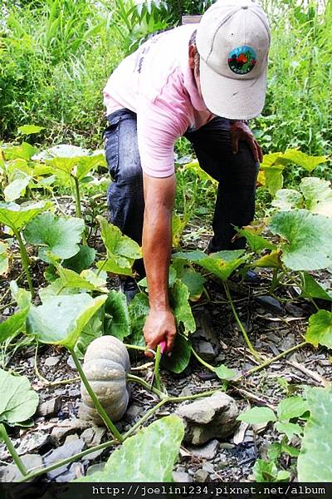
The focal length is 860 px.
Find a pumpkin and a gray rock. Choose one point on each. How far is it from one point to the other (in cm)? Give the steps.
Pumpkin: at (105, 378), depth ≈ 211.8 cm
Gray rock: at (209, 418), depth ≈ 207.7 cm
Gap across the image ≈ 26.8 cm
Depth gap = 211.8 − 207.7 = 4.1 cm
Straight-line distance = √(gap across the image² + depth gap²) = √(26.8² + 4.1²) = 27.1 cm
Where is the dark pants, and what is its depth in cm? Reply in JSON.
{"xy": [207, 159], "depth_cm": 280.9}
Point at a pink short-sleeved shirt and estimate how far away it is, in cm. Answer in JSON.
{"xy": [158, 97], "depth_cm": 232.2}
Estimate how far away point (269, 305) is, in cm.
263.0
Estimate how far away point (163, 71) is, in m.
2.341
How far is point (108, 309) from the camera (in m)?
2.441
